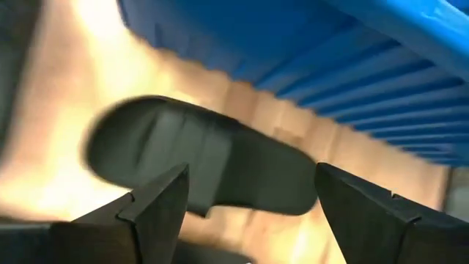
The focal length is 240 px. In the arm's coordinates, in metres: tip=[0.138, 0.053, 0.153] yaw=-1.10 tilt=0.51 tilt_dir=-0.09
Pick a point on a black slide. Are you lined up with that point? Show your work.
Black slide: pixel (205, 165)
Spot straight below the gripper: (212, 164)
Gap right in the picture ≈ -0.006 m
Gap up in the picture ≈ -0.001 m
Picture right, in the arm's axes = (cos(yaw), sin(yaw)) = (cos(-1.10), sin(-1.10)) = (0.454, -0.891)
Picture up, in the arm's axes = (-sin(yaw), cos(yaw)) = (0.891, 0.454)
Move = gap right × picture right + gap up × picture up = -0.006 × (0.454, -0.891) + (-0.001) × (0.891, 0.454) = (-0.004, 0.005) m
Target = tip + move = (0.138, 0.053) + (-0.004, 0.005) = (0.134, 0.058) m
Length of the move = √((-0.004)² + 0.005²) = 0.006 m
Lined up (within 0.02 m)? 0.006 < 0.02, so yes
